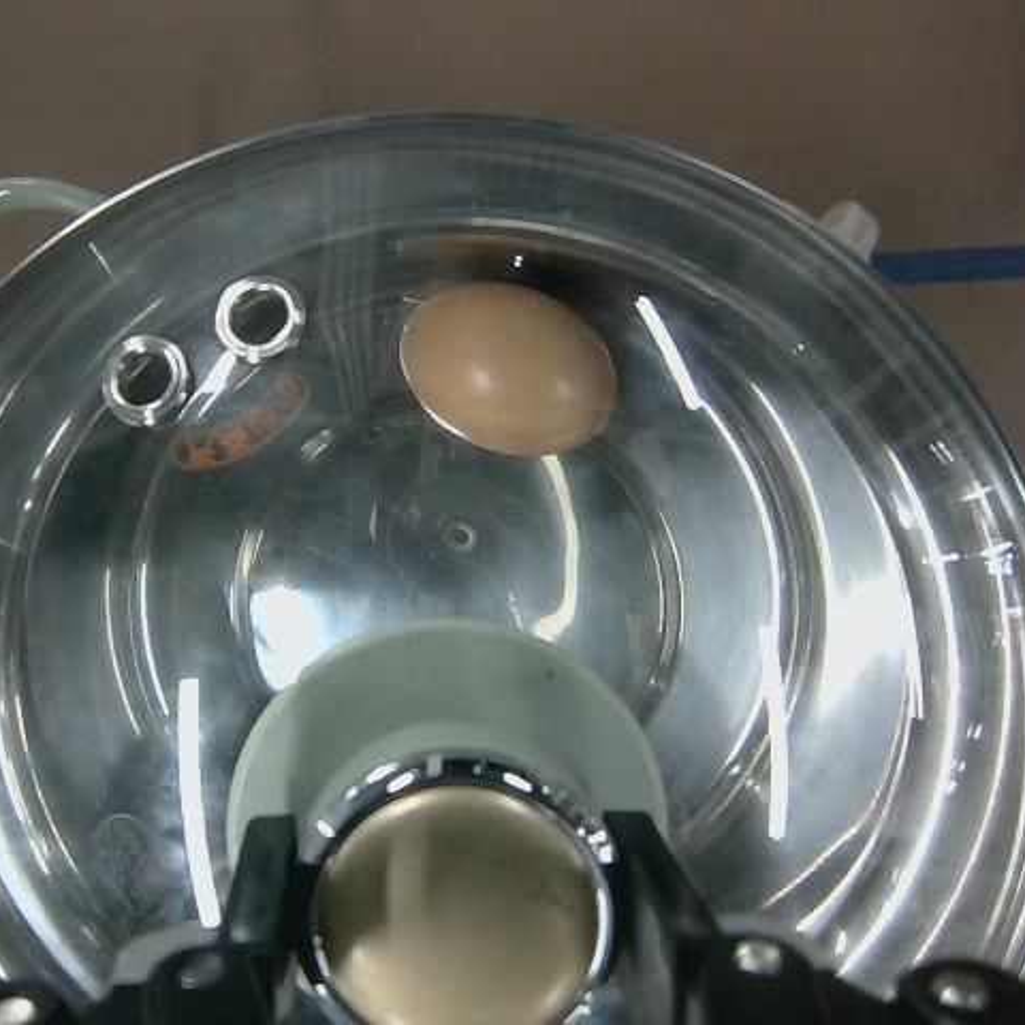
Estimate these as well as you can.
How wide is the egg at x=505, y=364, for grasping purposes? about 6 cm
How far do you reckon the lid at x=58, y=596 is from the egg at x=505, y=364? about 12 cm
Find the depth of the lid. about 23 cm
